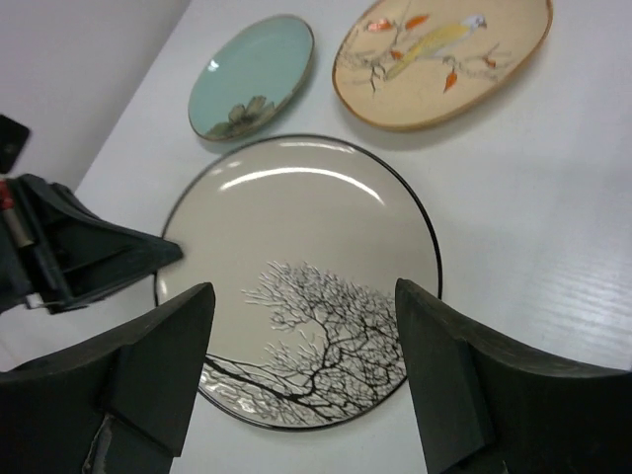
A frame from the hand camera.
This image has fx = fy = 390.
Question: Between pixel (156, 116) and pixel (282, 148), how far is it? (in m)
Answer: 0.414 m

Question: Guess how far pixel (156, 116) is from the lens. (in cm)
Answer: 61.9 cm

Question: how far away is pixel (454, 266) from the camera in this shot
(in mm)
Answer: 289 mm

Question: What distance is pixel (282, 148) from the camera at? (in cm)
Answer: 30.0 cm

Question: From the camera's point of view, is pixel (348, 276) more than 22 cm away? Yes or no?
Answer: yes

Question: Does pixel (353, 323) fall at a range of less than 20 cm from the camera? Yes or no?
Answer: no

